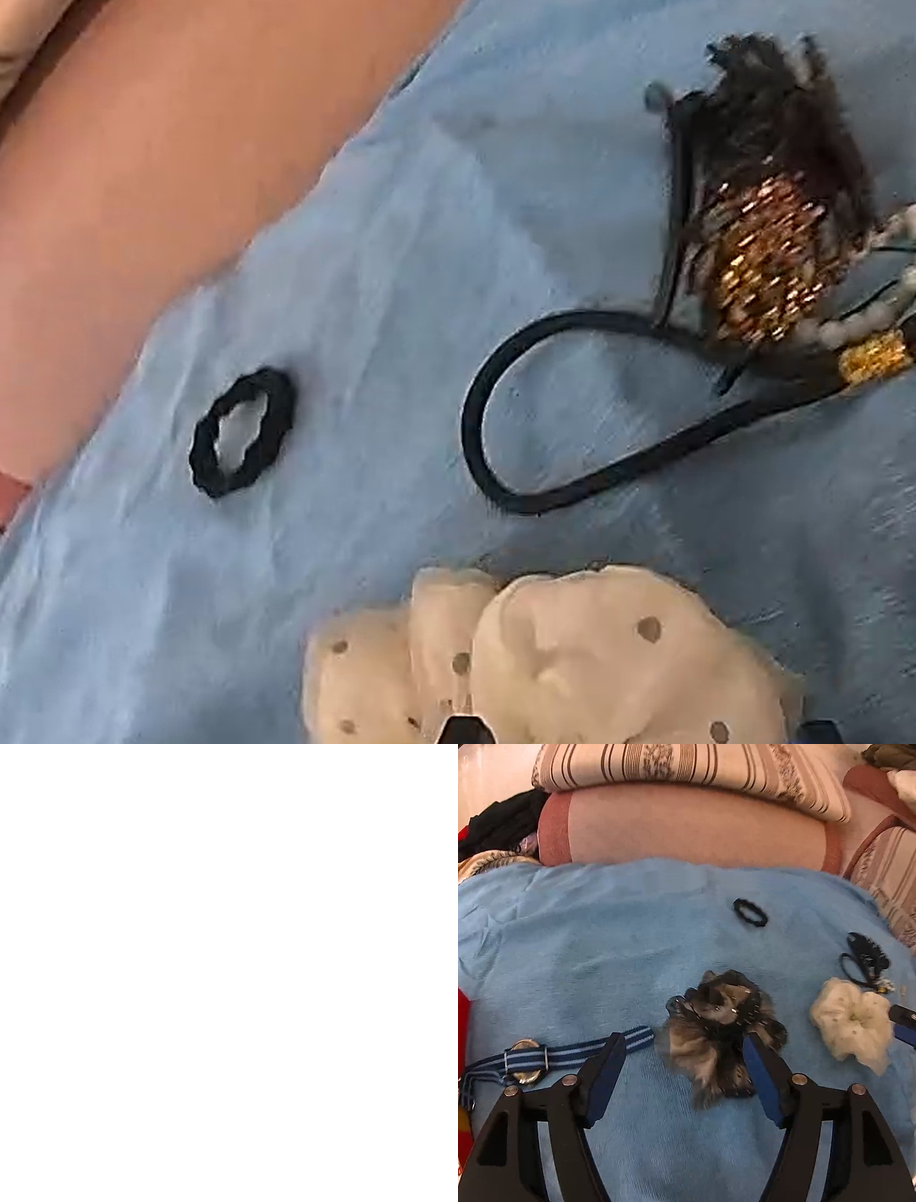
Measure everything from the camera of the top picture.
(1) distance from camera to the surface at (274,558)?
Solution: About 282 millimetres.
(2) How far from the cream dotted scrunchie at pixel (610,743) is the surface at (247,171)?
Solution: Best guess: 442 millimetres.
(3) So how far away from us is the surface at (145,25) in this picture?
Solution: Estimated at 446 millimetres.
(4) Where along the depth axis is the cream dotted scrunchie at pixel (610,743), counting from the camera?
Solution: The camera is 116 millimetres from the cream dotted scrunchie at pixel (610,743).
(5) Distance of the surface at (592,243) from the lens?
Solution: Around 238 millimetres.
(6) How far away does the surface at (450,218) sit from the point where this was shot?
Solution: 306 millimetres.
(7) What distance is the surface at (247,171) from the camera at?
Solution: Close to 493 millimetres.
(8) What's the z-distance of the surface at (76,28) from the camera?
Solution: It's roughly 445 millimetres from the lens.
